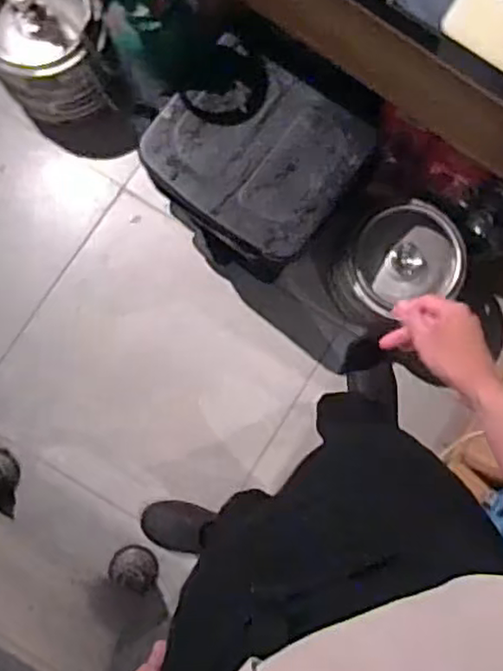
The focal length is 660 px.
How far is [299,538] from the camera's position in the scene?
130.4 centimetres

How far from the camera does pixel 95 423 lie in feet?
4.755

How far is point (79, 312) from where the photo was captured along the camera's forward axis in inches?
57.37

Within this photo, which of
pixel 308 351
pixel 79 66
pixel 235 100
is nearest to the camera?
pixel 235 100

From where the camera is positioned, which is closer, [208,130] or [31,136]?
[208,130]

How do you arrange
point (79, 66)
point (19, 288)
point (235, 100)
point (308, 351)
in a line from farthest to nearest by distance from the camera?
point (19, 288) → point (308, 351) → point (79, 66) → point (235, 100)

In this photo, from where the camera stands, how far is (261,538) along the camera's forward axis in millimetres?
1309

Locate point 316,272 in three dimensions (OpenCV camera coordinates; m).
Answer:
(0.143, -0.139, 1.415)

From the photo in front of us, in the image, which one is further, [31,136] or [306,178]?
[31,136]

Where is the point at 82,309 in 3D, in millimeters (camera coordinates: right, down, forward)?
(-360, -60, 1457)

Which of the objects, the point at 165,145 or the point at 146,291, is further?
the point at 146,291

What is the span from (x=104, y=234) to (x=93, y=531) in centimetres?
61.6

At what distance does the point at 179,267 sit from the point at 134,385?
27.2cm

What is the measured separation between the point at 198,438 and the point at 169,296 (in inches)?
12.31

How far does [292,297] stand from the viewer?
1.435 m

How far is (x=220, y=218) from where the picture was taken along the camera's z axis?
1043 mm

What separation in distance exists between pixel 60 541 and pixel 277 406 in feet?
1.649

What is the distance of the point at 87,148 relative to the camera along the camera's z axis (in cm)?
148.0

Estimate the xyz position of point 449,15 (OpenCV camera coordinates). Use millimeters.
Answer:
(226, -366, 702)

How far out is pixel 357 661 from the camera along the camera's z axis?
1.170 feet

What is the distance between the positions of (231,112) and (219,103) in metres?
0.024

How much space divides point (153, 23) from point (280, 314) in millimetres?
683

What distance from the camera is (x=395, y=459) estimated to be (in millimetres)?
1321
